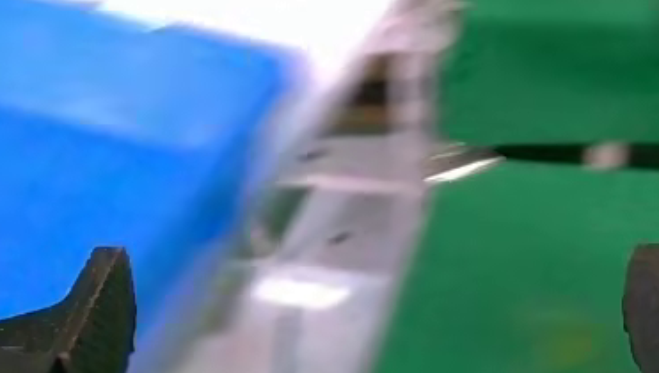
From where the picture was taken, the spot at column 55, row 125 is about 0.448 meters away.
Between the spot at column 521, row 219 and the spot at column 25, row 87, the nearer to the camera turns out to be the spot at column 25, row 87.
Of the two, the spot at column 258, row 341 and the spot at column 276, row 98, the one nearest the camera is the spot at column 276, row 98.
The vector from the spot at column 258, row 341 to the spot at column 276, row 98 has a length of 0.521 meters.
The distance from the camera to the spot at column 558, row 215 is 0.804 meters.
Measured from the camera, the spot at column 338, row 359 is 0.807 meters away.
